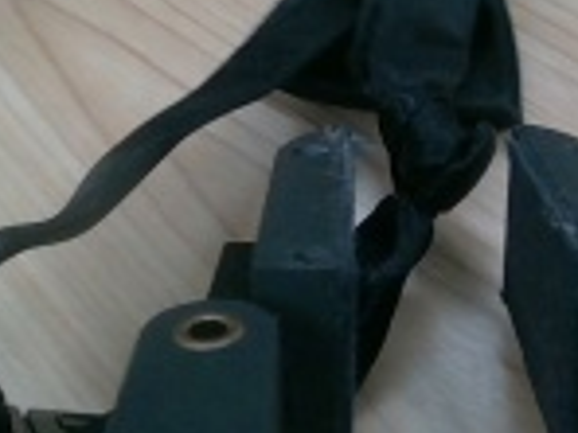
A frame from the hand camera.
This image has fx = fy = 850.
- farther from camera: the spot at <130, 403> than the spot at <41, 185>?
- no
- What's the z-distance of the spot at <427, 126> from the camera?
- 9.8 centimetres
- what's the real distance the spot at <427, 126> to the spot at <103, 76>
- 7.5 centimetres
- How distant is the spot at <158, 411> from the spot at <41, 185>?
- 8.8 centimetres
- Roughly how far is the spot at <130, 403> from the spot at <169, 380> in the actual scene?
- 0.4 centimetres
